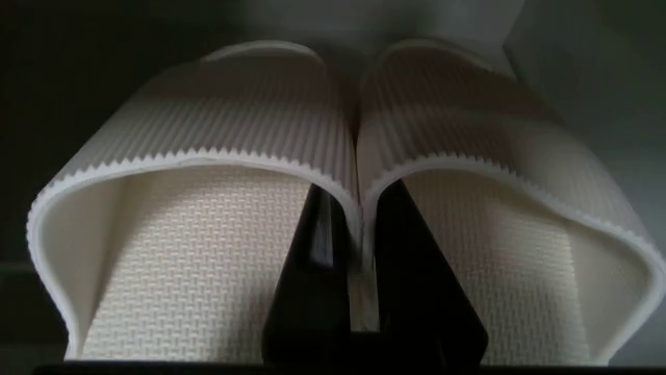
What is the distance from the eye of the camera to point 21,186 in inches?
8.98

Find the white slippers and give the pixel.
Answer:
[198, 208]
